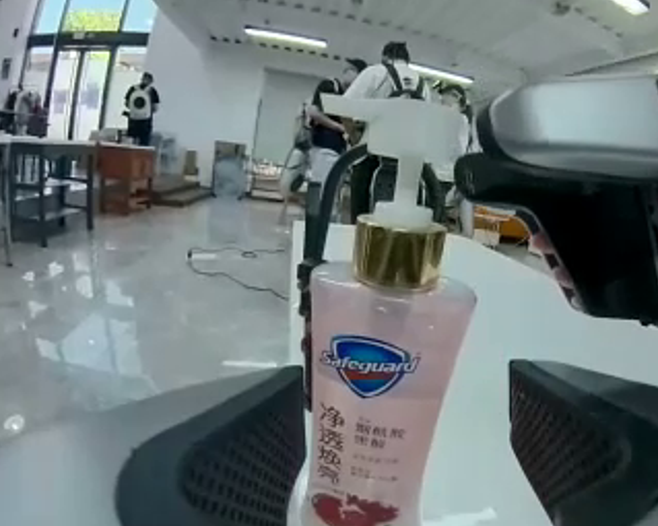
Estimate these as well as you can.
Question: Estimate depth: the spot at pixel (601, 19). Use feet. Use a full sentence.
Answer: From where the picture was taken, the spot at pixel (601, 19) is about 5.8 ft away.

Question: Does the spot at pixel (646, 40) or the spot at pixel (161, 370) sit farther from the camera? Use a full sentence.
Answer: As for the spot at pixel (646, 40) and the spot at pixel (161, 370), the farther away is the spot at pixel (646, 40).

Question: the depth at the spot at pixel (145, 176) in feet? Use a full sentence.
Answer: The camera sees the spot at pixel (145, 176) at a depth of 11.8 ft.

Question: How far away from the viewer does the spot at pixel (168, 201) sit in feet? Use a full sentence.
Answer: The spot at pixel (168, 201) has a depth from the camera of 13.2 ft.

Question: Distance of the spot at pixel (452, 13) from the lens in feet? Use a full sentence.
Answer: The distance between the lens and the spot at pixel (452, 13) is 8.9 ft.

